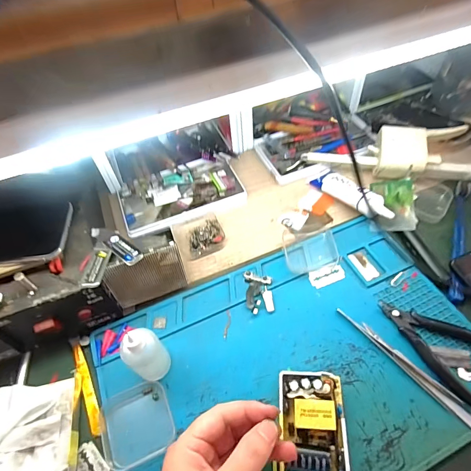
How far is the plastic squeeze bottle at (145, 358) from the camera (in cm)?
31.0
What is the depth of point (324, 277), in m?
0.394
